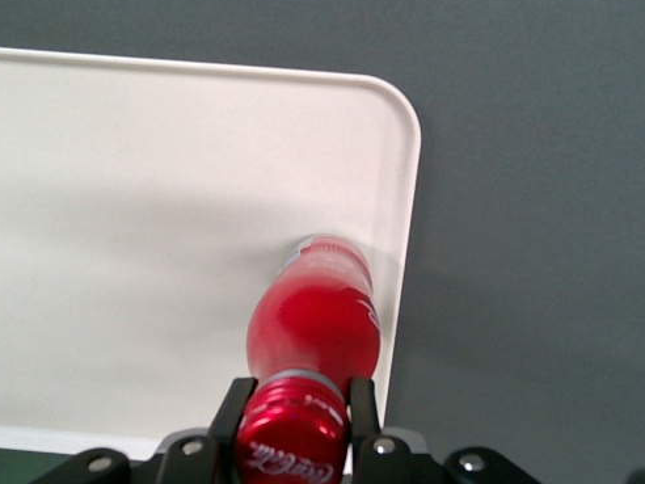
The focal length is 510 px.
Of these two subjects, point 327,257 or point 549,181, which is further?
point 549,181

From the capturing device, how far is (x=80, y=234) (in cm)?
30.3

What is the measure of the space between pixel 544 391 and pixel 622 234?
0.377 ft

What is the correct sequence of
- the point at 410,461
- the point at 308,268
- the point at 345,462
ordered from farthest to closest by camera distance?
the point at 308,268 → the point at 345,462 → the point at 410,461

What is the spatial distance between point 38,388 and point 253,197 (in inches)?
7.92

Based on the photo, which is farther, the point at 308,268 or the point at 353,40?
the point at 353,40

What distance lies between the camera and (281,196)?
29.2cm

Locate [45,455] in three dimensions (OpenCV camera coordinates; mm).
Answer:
(-192, 148, 352)

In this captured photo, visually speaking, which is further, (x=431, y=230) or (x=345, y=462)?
(x=431, y=230)

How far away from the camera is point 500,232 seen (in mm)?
298

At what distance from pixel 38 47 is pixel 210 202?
12.2cm

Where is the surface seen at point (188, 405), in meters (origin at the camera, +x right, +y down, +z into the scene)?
(-0.090, 0.110, 0.342)

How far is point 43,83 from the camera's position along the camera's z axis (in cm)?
27.4

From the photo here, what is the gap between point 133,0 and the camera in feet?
0.852

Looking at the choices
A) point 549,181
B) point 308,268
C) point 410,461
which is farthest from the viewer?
point 549,181

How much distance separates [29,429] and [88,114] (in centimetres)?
22.5

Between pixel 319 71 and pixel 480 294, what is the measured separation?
0.539 ft

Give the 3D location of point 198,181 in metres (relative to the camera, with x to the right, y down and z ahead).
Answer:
(-0.071, -0.035, 0.290)

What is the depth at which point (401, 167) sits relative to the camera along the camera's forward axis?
0.286 m

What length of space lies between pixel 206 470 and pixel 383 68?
22.3 cm

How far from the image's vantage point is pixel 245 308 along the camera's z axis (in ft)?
1.040

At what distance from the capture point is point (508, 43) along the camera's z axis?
0.860ft

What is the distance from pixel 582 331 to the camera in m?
0.319
